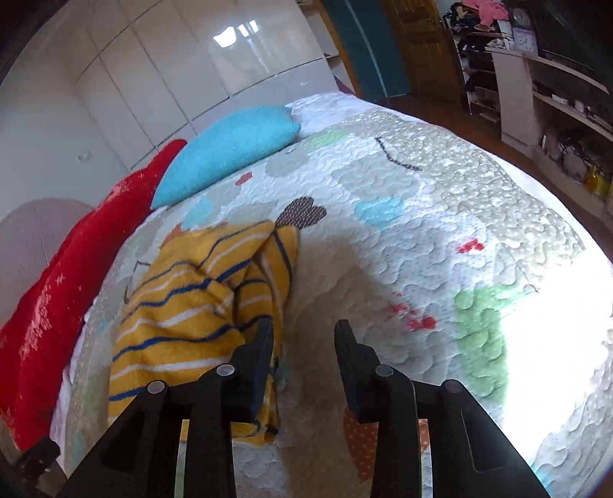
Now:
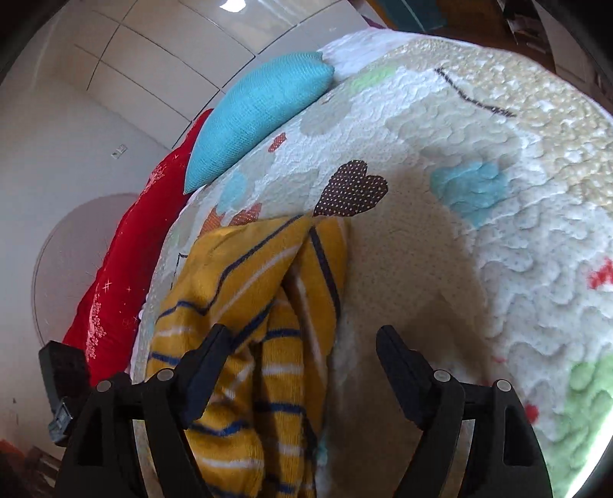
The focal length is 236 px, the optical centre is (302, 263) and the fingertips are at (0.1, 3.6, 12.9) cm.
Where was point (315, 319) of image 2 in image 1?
[277, 277]
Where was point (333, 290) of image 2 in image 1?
[288, 266]
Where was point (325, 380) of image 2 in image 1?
[283, 315]
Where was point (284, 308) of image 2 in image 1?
[255, 269]
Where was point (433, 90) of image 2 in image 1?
[369, 153]
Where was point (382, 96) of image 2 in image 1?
[333, 154]
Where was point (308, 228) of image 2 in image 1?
[273, 229]
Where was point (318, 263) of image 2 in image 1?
[279, 250]
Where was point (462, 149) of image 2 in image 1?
[379, 190]
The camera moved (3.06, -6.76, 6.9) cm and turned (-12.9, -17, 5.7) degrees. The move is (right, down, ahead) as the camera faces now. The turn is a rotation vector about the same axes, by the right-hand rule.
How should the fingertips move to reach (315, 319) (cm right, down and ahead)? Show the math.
Same point in image 1: (277, 277)
Lens distortion: small
With the camera's turn undone = (277, 277) rotated by (12.9, 17, -5.7) degrees = (347, 222)
Parallax in y = 222 - 319 = -97 px
Pixels from centre = 222 - 263 = -41 px
Depth = (focal length · move down - pixels from centre · move ahead) / parallax = (236 · (-6.76) - (-41) · 6.9) / (-97) = (-1595.36 - (-282.9)) / (-97) = -1312.46 / (-97) = 13.5 cm
Right of the camera = (x - centre x) · depth / focal length = (315 - 302) · 13.5 / 236 = 0.7 cm
Down from the camera = (y - centre y) · depth / focal length = (319 - 263) · 13.5 / 236 = 3.2 cm
From the fingertips = (right, down, depth) - fingertips = (0.7, 3.2, 13.5) - (0.1, 3.6, 12.9) = (0.6, -0.4, 0.6) cm
Between the fingers? maybe
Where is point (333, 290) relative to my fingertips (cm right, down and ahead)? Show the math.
Same point in image 1: (288, 266)
Lens distortion: small
With the camera's turn undone = (288, 266) rotated by (12.9, 17, -5.7) degrees = (357, 209)
Parallax in y = 209 - 290 = -81 px
Pixels from centre = 209 - 263 = -54 px
Depth = (focal length · move down - pixels from centre · move ahead) / parallax = (236 · (-6.76) - (-54) · 6.9) / (-81) = (-1595.36 - (-372.6)) / (-81) = -1222.76 / (-81) = 15.1 cm
Right of the camera = (x - centre x) · depth / focal length = (333 - 302) · 15.1 / 236 = 2.0 cm
Down from the camera = (y - centre y) · depth / focal length = (290 - 263) · 15.1 / 236 = 1.7 cm
From the fingertips = (right, down, depth) - fingertips = (2.0, 1.7, 15.1) - (0.1, 3.6, 12.9) = (1.9, -1.9, 2.2) cm
Between the fingers? no
